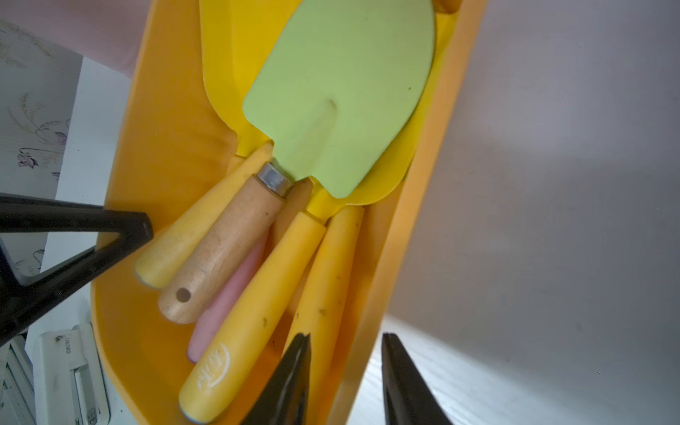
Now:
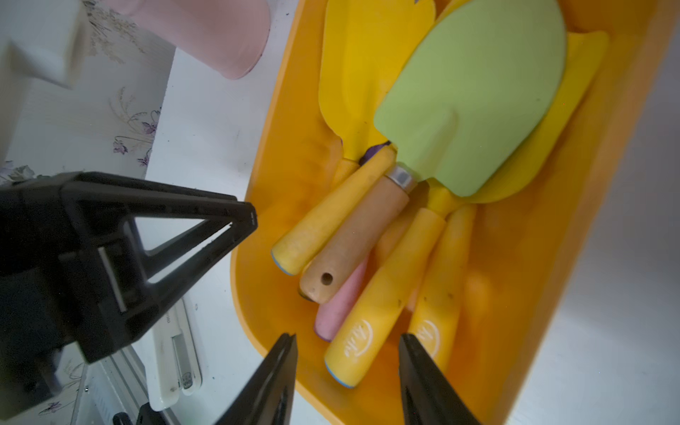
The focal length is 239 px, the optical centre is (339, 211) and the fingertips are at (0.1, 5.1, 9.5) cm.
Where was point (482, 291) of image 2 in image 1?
[368, 300]
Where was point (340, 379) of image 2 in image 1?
[190, 414]
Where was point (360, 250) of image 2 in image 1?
[222, 261]
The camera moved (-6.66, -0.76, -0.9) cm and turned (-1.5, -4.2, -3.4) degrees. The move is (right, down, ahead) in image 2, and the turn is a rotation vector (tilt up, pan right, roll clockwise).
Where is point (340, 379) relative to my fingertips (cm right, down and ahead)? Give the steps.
Same point in image 1: (190, 414)
Lens distortion: small
Corrected for the turn = (190, 414) rotated by (1.5, 4.2, 3.4) degrees = (205, 387)
Disparity in x = 205 - 340 = -135 px
Pixels from centre = 205 - 339 = -134 px
Depth = (focal length × move right - pixels from centre × move ahead) / disparity = (239 × (-6.66) - (-134) × (-0.9)) / (-135) = (-1591.74 - 120.6) / (-135) = -1712.34 / (-135) = 12.7 cm
Right of the camera ≈ 0.1 cm
Down from the camera ≈ 8.3 cm
Offset = (right, down, depth) - fingertips = (0.1, 8.3, 12.7) - (0.1, 5.1, 9.5) = (0.0, 3.2, 3.2) cm
Between the fingers? no
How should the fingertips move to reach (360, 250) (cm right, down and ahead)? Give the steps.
Same point in image 1: (222, 261)
Lens distortion: small
Corrected for the turn = (222, 261) rotated by (1.5, 4.2, 3.4) degrees = (241, 247)
Disparity in x = 241 - 360 = -119 px
Pixels from centre = 241 - 339 = -98 px
Depth = (focal length × move right - pixels from centre × move ahead) / disparity = (239 × (-6.66) - (-98) × (-0.9)) / (-119) = (-1591.74 - 88.2) / (-119) = -1679.94 / (-119) = 14.1 cm
Right of the camera = (x - centre x) × depth / focal length = (360 - 339) × 14.1 / 239 = 1.2 cm
Down from the camera = (y - centre y) × depth / focal length = (250 - 211) × 14.1 / 239 = 2.3 cm
Offset = (right, down, depth) - fingertips = (1.2, 2.3, 14.1) - (0.1, 5.1, 9.5) = (1.1, -2.8, 4.6) cm
Between the fingers? no
